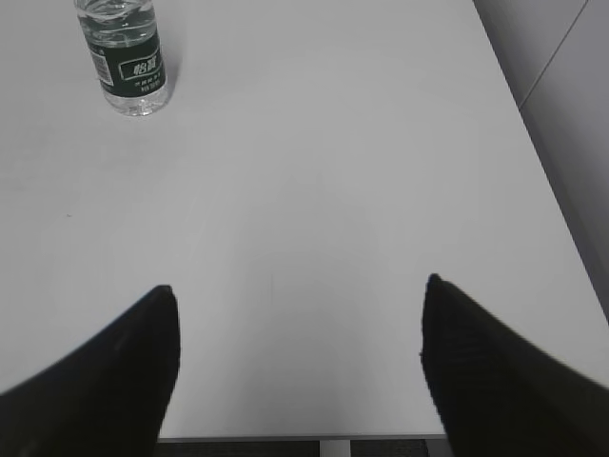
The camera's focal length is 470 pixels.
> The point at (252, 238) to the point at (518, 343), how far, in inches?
12.0 inches
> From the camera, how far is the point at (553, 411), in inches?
2.6 inches
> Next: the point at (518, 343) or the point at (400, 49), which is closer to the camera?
the point at (518, 343)
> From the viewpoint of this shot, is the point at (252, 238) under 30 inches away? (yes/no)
yes
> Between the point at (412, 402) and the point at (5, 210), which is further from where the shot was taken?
the point at (5, 210)
